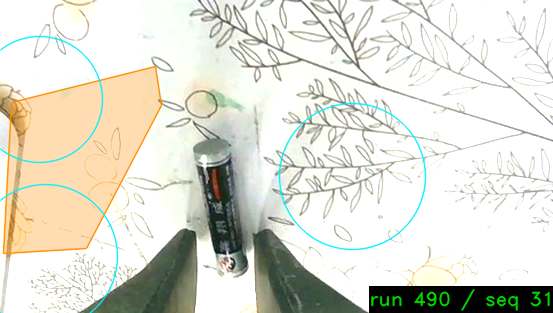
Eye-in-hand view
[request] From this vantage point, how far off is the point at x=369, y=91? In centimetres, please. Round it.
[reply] Maybe 13 centimeters.
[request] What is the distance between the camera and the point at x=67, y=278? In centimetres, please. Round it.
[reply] About 16 centimeters.
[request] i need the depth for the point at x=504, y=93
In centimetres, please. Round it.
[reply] I'd say 13 centimeters.
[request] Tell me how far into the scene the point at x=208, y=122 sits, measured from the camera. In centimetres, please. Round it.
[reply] The camera is 13 centimeters from the point at x=208, y=122.
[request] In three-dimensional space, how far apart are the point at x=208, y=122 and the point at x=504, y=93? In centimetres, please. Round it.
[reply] Best guess: 8 centimeters.
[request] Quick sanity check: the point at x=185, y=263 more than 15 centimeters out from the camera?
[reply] no
